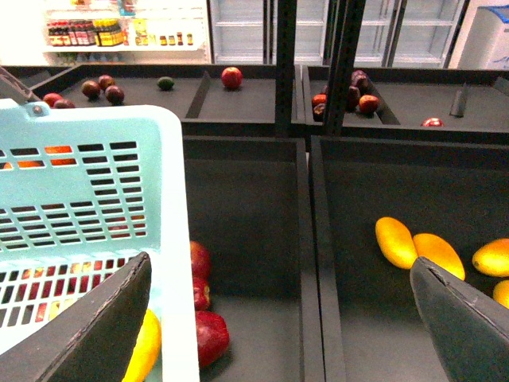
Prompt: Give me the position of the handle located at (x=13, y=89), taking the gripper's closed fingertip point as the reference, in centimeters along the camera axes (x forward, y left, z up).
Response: [16.8, 21.4, 11.2]

